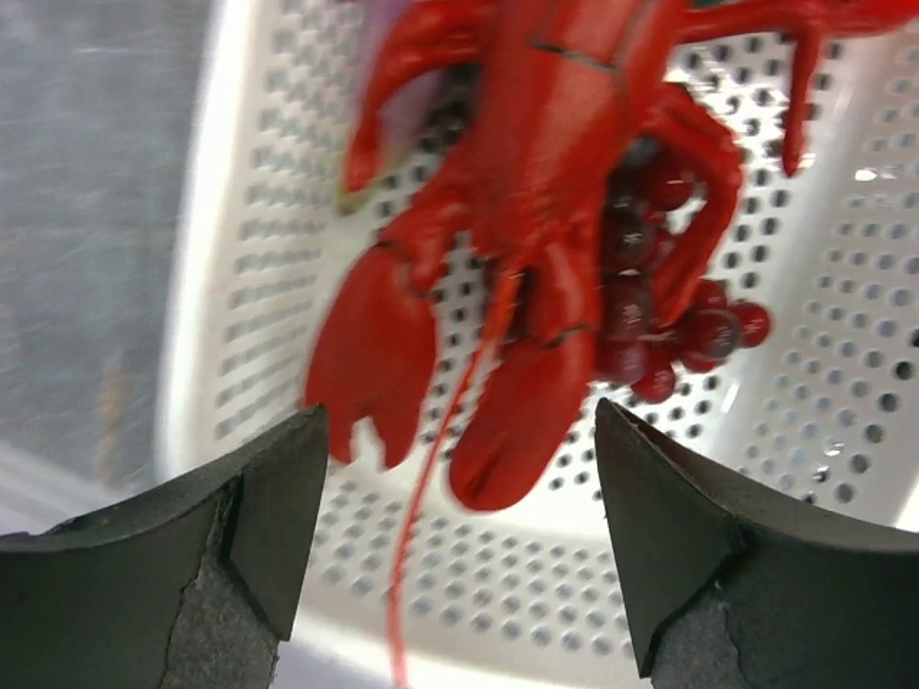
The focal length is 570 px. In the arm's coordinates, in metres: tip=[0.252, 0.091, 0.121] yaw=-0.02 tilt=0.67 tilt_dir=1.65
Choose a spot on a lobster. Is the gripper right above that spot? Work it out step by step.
Lobster: pixel (539, 216)
Spot straight below the gripper: (482, 340)
Error right in the picture ≈ 0.021 m
Error up in the picture ≈ 0.052 m
Picture right, in the arm's axes = (cos(yaw), sin(yaw)) = (cos(-0.02), sin(-0.02)) = (1.000, -0.020)
Picture up, in the arm's axes = (-sin(yaw), cos(yaw)) = (0.020, 1.000)
Move = error right · picture right + error up · picture up = 0.021 · (1.000, -0.020) + 0.052 · (0.020, 1.000) = (0.022, 0.052) m
Goal = tip + move = (0.252, 0.091) + (0.022, 0.052) = (0.274, 0.143) m
Length of the move = √(0.022² + 0.052²) = 0.056 m
Lined up (within 0.02 m)? 0.056 ≥ 0.02, so no
